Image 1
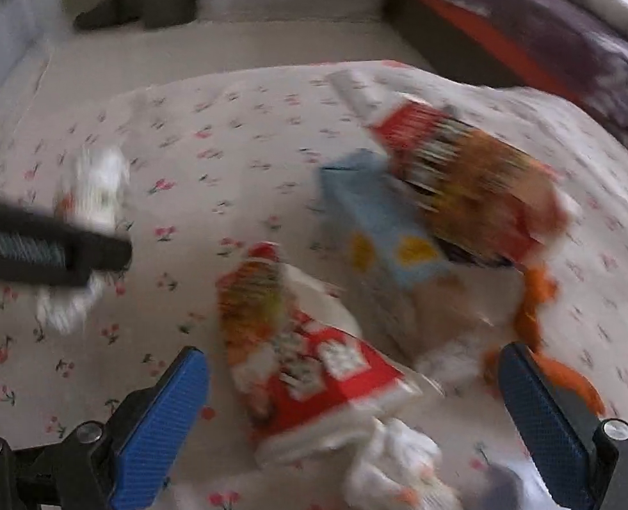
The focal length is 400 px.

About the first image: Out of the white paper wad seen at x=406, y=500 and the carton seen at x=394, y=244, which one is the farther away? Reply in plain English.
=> The carton.
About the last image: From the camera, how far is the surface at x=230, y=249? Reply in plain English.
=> The surface at x=230, y=249 sits about 23.2 centimetres away.
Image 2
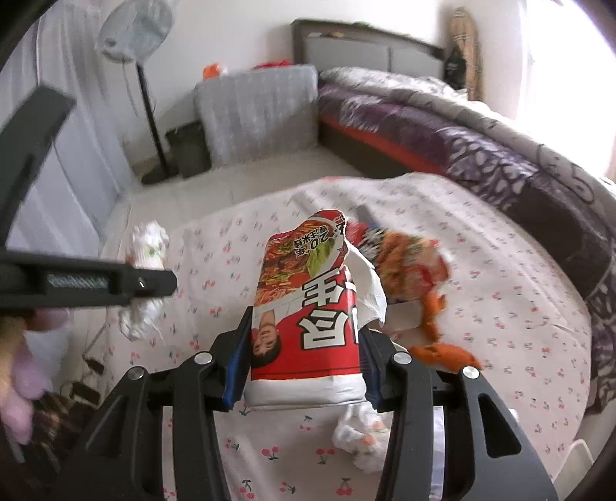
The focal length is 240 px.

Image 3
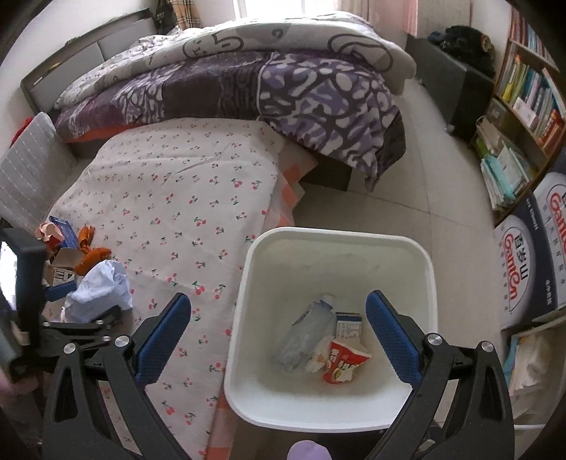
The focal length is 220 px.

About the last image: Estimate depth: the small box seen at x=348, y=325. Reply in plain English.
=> 41.5 centimetres, roughly.
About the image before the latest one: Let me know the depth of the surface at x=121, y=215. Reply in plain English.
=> The camera is 97.7 centimetres from the surface at x=121, y=215.
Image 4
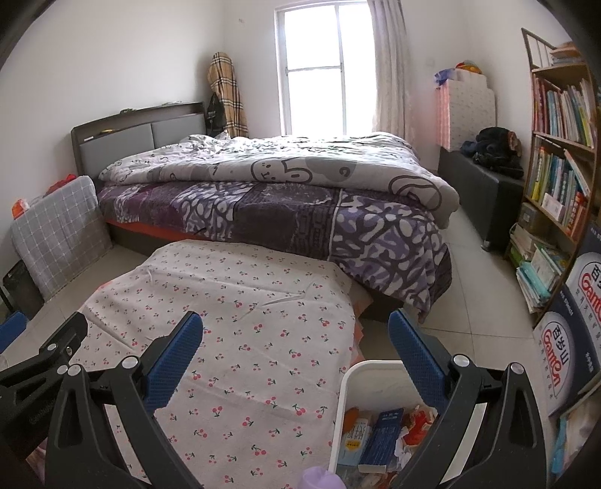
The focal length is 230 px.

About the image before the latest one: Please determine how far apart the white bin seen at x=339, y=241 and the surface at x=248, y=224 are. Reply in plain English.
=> Estimated: 11.1 centimetres.
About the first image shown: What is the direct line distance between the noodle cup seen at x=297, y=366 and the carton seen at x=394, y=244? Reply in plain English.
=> Best guess: 6.9 centimetres.
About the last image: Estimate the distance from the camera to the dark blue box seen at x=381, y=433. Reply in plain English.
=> Around 30.7 centimetres.
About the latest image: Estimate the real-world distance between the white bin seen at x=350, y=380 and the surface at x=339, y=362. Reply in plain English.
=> That's roughly 3.4 centimetres.
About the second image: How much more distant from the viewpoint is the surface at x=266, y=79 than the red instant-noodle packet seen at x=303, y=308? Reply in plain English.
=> About 88.2 centimetres further away.
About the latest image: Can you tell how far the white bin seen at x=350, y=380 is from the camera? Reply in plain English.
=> Somewhere near 28.6 centimetres.
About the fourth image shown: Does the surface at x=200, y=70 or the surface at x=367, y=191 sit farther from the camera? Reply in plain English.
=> The surface at x=200, y=70 lies farther out.
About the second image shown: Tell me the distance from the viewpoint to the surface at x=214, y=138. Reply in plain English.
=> Roughly 109.1 centimetres.
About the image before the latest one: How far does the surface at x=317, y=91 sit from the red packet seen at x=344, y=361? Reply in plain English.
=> Around 49.8 centimetres, point to point.
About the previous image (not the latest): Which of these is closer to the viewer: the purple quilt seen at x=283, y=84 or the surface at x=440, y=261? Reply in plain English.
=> That's the purple quilt seen at x=283, y=84.
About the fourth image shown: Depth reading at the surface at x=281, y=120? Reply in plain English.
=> That's 243.6 centimetres.
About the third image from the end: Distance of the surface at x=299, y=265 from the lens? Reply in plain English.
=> 10.7 centimetres.
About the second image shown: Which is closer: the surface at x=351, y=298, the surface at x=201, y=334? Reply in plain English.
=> The closer one is the surface at x=351, y=298.
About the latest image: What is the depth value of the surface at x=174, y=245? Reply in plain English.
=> Close to 59.9 centimetres.
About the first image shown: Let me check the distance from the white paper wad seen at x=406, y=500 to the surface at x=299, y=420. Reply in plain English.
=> I'd say 5.1 centimetres.
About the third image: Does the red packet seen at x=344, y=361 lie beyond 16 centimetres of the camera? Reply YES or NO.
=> YES.
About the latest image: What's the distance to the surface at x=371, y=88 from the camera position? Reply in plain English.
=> Looks like 192.3 centimetres.
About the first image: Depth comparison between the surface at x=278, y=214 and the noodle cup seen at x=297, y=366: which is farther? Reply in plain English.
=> The surface at x=278, y=214 is the farther one.
